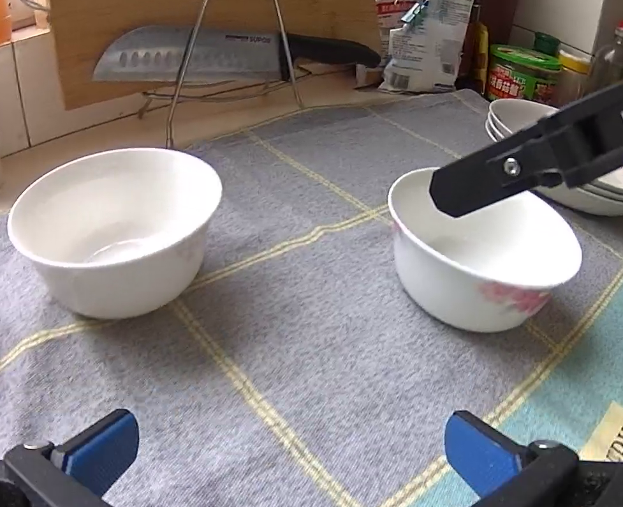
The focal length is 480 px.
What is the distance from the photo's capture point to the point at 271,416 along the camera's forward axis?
7.78 inches

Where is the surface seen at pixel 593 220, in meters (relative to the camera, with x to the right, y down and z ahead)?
(0.252, -0.035, 0.373)

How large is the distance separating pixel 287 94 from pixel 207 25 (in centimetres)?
16.3

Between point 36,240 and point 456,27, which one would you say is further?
point 456,27

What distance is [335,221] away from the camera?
324 millimetres

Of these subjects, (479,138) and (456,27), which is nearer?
(479,138)

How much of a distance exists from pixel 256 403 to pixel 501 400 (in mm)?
119

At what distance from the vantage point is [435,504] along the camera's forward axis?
0.551ft

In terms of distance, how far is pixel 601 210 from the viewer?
0.354 m

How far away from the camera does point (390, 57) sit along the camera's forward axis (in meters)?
0.568

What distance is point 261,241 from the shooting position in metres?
0.297

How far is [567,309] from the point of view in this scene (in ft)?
0.899

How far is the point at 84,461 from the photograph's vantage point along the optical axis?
9.4 centimetres

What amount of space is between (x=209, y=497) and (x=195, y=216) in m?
0.151

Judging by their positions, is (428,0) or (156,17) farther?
(428,0)

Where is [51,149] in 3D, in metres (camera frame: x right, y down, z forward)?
(-0.244, -0.105, 0.399)

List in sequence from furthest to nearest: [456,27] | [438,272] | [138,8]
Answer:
[456,27], [138,8], [438,272]

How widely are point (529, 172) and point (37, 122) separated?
435 mm

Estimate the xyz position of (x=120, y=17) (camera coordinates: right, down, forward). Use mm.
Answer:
(-153, -197, 335)

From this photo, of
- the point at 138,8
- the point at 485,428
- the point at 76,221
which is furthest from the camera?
the point at 138,8

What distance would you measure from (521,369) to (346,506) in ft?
0.405

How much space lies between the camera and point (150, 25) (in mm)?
354

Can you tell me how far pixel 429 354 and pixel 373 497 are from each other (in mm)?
85
